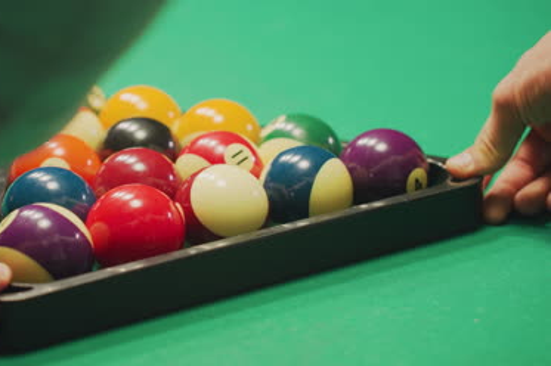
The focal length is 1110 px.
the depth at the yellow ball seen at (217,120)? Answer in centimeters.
about 80.6 centimeters

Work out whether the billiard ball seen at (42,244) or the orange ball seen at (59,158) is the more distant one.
the orange ball

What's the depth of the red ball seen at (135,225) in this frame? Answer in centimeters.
about 62.9 centimeters

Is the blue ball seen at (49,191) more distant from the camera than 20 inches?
yes

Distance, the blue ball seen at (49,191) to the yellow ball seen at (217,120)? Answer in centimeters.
about 18.2 centimeters

